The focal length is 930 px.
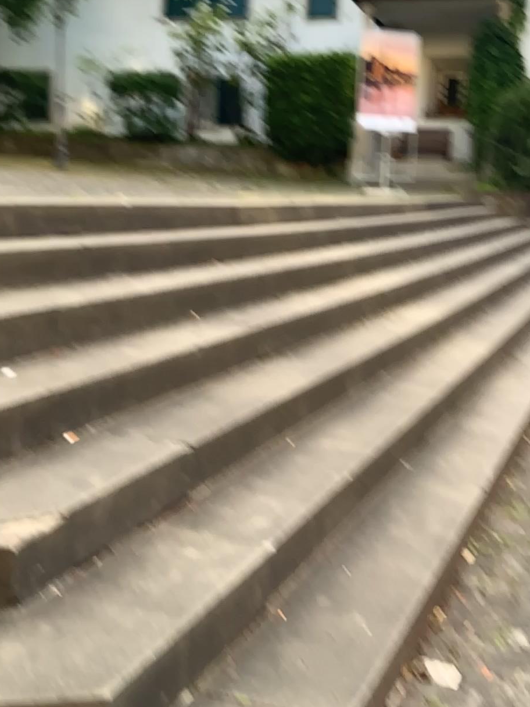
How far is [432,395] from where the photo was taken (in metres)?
4.36

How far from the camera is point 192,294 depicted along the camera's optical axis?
410 cm

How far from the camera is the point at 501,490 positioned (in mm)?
3843

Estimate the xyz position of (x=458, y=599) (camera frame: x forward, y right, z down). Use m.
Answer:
(2.71, 0.56, 0.71)

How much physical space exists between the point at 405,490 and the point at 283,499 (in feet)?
1.79

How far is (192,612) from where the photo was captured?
210 cm

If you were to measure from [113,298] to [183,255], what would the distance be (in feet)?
3.40

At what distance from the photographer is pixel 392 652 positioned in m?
2.28

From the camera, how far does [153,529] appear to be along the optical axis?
2.37m

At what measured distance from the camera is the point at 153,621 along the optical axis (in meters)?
2.03

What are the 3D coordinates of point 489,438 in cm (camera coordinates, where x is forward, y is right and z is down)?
(417, 100, 38)

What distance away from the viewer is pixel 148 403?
2.97 meters

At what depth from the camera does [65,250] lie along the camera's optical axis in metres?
3.87

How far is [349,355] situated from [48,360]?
181 cm

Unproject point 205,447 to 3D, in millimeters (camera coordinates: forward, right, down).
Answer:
(2902, -182, 287)
